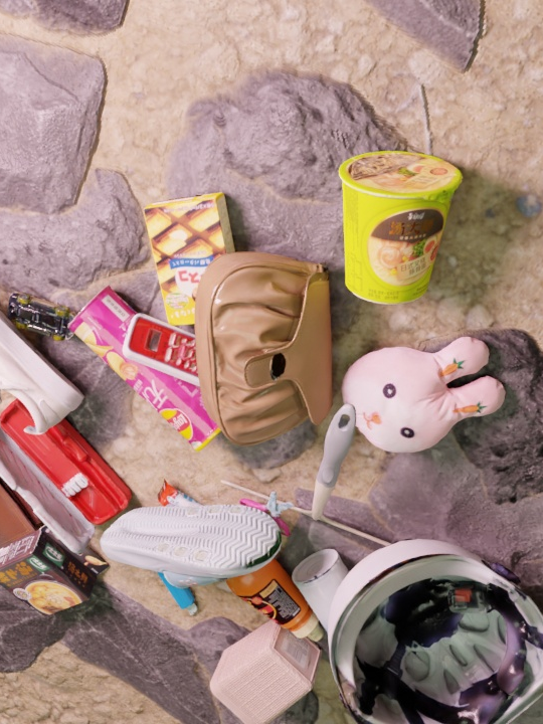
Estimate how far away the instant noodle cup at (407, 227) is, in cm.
89.1
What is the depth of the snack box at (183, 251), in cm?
101.8
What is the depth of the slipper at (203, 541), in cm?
110.9
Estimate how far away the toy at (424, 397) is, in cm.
97.2
